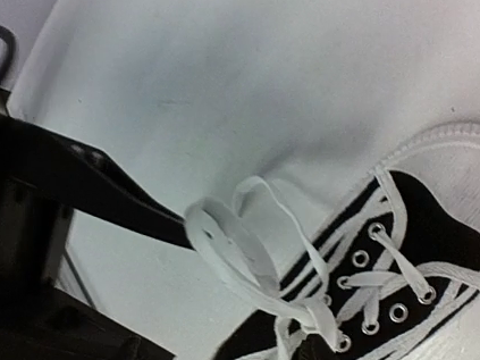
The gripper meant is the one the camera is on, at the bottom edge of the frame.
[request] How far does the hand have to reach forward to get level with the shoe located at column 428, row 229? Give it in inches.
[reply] 2.8in
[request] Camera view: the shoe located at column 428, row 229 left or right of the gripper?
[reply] Right
